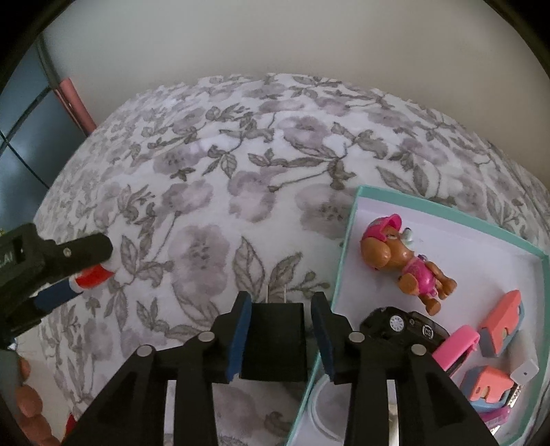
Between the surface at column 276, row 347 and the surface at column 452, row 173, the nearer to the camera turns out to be the surface at column 276, row 347.
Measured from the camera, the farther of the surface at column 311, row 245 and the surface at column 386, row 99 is the surface at column 386, row 99.
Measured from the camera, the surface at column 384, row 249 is 11.9 cm away.
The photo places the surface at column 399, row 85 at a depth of 26.5 cm.
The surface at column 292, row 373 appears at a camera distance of 8.8 cm.
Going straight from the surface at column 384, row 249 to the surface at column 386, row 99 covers 29.5 cm.
